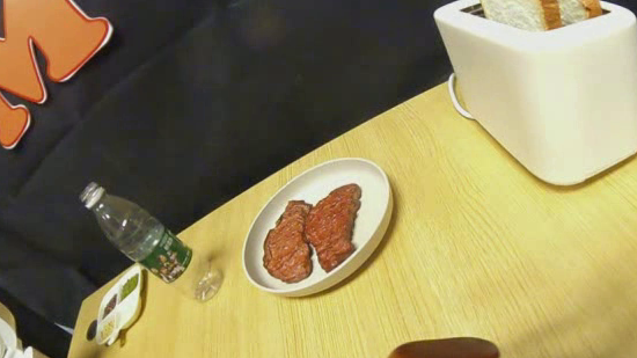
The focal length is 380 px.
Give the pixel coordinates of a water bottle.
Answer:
(143, 241)

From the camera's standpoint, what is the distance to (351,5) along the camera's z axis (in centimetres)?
46.6

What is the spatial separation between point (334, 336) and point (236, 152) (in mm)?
395

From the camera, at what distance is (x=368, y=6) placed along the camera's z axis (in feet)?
1.535

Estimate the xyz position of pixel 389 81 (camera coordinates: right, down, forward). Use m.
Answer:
(0.103, -0.170, 0.540)

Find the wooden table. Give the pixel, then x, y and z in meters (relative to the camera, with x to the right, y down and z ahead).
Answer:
[583,285], at (0.184, 0.084, 0.201)

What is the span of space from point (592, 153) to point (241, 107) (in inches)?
18.76

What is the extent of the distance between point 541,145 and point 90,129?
2.119ft

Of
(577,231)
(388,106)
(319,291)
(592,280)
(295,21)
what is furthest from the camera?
(388,106)

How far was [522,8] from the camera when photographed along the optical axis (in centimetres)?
21.1

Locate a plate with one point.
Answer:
(371,221)

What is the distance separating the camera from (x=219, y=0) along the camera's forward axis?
44.8 centimetres

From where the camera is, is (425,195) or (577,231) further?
(425,195)

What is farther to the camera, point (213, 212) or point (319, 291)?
point (213, 212)

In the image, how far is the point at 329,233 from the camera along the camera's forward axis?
39.1 cm

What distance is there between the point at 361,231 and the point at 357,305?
9.3cm

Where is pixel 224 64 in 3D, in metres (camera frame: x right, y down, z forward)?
(-0.145, -0.190, 0.511)

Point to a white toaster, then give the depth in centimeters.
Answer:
[554, 88], 20.1 centimeters

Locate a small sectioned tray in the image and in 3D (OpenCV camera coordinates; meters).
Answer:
(116, 302), at (-0.399, 0.246, 0.589)

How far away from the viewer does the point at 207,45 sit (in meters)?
0.489

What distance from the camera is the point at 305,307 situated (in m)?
0.349

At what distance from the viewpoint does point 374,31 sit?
0.492 meters
